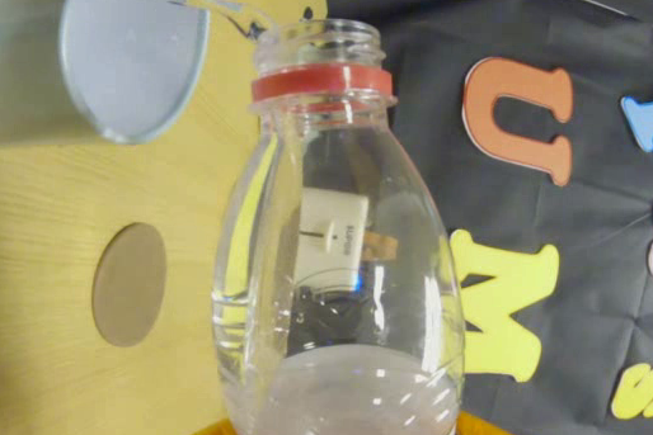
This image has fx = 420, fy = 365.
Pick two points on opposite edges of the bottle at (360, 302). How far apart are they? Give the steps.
Actual span ≈ 5.8 cm
Edges: (214, 319), (456, 292)
Span in the image = √((456 − 214)² + (319 − 292)²) = 244 px
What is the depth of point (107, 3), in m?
0.074
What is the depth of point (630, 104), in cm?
94.9
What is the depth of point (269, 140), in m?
0.092
